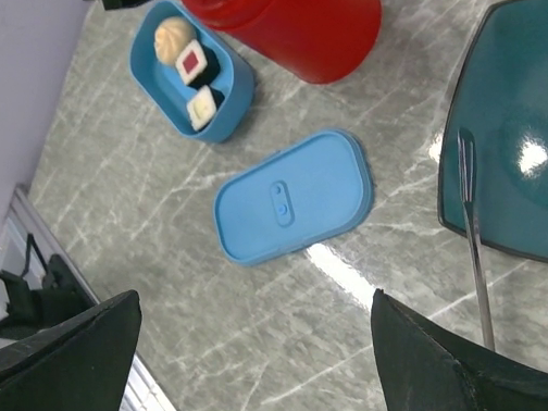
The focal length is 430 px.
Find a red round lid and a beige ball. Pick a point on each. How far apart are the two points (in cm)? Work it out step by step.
Red round lid: at (222, 9), depth ≈ 29.3 cm
Beige ball: at (174, 34), depth ≈ 50.0 cm
Difference in the image plane ≈ 11.7 cm
Depth difference = 50.0 - 29.3 = 20.7 cm
Straight-line distance = √(difference in the image plane² + depth difference²) = √(11.7² + 20.7²) = 23.8 cm
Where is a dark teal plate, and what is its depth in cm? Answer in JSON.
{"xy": [532, 92], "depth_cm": 30.2}
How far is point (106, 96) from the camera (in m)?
0.643
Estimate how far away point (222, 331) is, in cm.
49.9
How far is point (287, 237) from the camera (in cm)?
43.6
